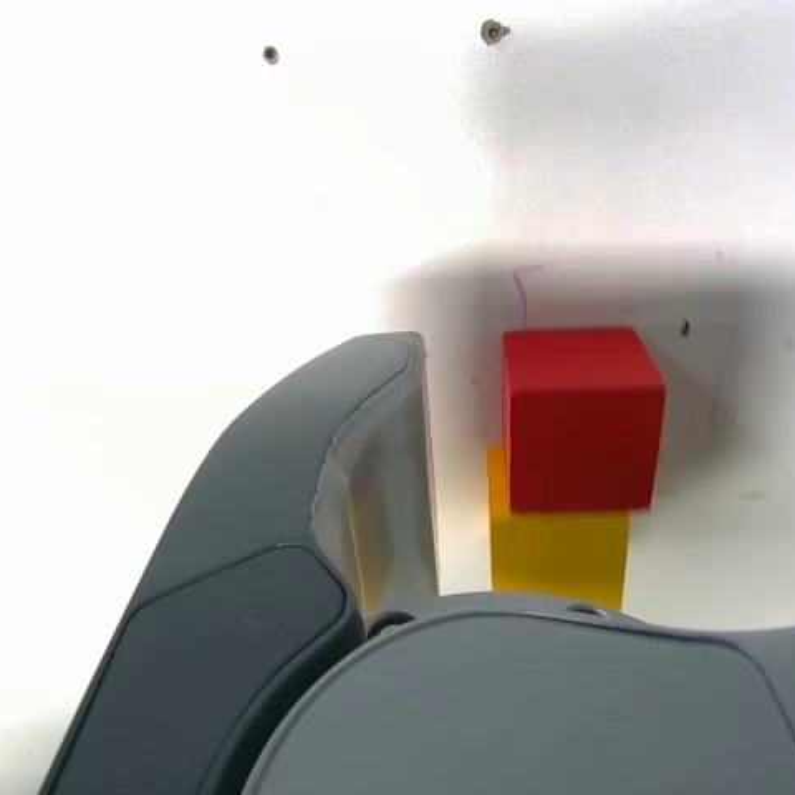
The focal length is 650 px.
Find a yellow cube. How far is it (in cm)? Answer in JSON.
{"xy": [570, 555], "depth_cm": 19.7}
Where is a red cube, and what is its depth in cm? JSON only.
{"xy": [580, 388], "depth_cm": 16.7}
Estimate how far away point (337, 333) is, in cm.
20.6
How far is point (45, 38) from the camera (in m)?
0.17
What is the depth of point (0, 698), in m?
0.30
